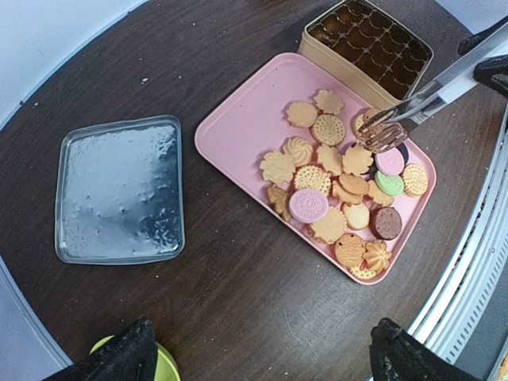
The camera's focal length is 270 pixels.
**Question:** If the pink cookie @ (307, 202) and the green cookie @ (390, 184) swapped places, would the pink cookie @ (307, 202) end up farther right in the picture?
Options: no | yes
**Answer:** yes

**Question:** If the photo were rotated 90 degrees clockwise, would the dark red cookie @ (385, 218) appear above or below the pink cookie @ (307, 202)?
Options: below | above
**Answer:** below

